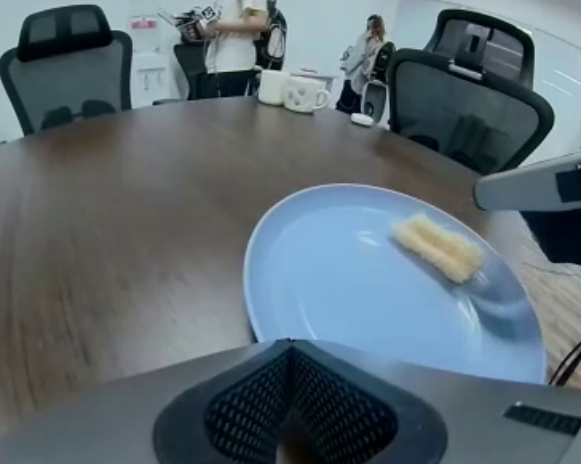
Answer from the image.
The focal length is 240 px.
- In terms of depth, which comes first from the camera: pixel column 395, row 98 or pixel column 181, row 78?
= pixel column 395, row 98
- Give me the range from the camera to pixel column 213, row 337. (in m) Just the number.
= 0.149
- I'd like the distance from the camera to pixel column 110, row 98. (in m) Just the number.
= 0.785
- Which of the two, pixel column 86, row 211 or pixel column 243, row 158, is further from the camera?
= pixel column 243, row 158
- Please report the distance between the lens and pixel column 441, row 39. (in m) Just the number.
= 0.576
